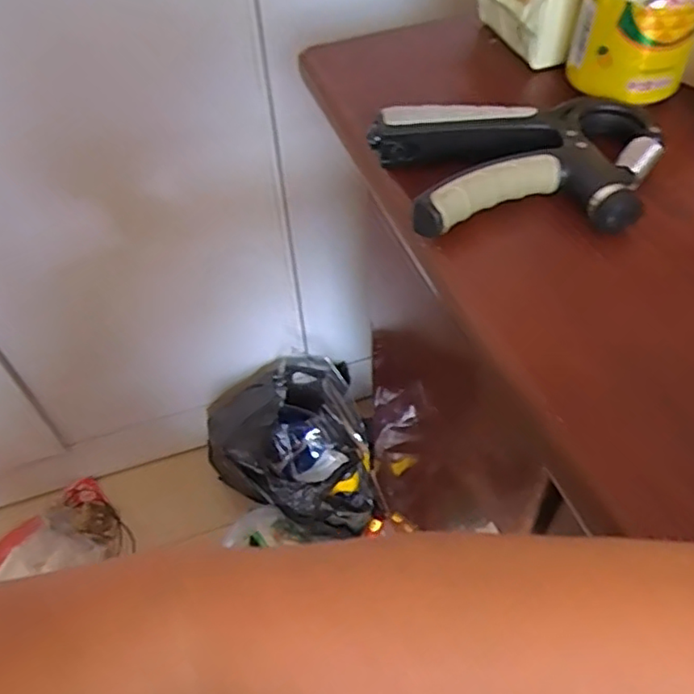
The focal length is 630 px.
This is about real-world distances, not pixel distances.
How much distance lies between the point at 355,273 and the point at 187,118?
0.30 metres

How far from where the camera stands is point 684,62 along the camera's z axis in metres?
0.36

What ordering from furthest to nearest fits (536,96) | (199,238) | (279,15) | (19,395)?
(199,238) → (19,395) → (279,15) → (536,96)

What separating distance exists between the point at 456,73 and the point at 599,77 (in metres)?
0.14

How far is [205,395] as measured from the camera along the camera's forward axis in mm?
1020

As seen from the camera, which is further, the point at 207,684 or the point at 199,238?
the point at 199,238

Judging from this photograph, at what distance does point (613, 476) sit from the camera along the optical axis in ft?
0.88

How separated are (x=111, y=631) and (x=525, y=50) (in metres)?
0.40

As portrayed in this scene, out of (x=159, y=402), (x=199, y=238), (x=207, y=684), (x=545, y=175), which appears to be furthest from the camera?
(x=159, y=402)

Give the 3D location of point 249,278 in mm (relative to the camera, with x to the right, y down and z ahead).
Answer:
(-142, -100, 919)

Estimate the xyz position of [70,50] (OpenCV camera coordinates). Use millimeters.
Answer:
(-245, -263, 557)

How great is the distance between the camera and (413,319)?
0.92 metres

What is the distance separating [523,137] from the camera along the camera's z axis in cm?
33.3

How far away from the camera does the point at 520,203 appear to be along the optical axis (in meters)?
0.32

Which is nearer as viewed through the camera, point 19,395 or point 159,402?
point 19,395

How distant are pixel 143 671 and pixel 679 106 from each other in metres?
0.40

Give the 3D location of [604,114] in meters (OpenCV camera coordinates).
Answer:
(0.141, -0.127, 0.343)

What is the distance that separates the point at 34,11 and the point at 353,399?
2.265ft

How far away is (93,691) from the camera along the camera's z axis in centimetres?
15.1

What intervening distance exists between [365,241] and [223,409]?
1.072 ft

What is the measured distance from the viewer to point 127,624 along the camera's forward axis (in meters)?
0.16

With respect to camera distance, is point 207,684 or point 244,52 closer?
point 207,684

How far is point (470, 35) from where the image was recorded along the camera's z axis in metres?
0.46
